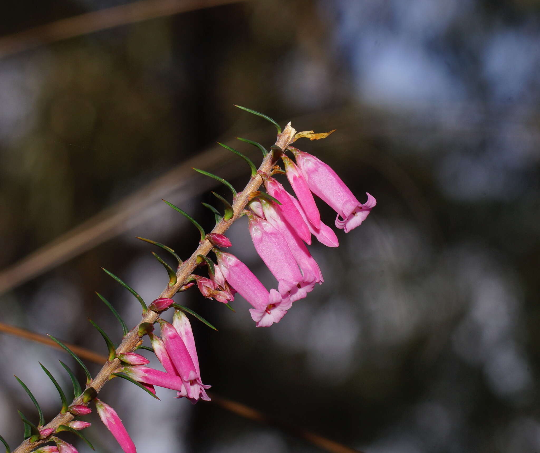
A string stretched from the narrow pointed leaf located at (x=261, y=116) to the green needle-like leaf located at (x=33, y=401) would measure 6.1cm.
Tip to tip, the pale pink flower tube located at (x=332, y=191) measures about 2.0cm.
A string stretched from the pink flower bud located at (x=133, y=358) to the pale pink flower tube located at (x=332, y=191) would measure 4.8cm.
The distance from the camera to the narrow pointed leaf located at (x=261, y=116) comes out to 9.9cm.
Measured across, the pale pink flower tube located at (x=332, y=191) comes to 0.5cm.
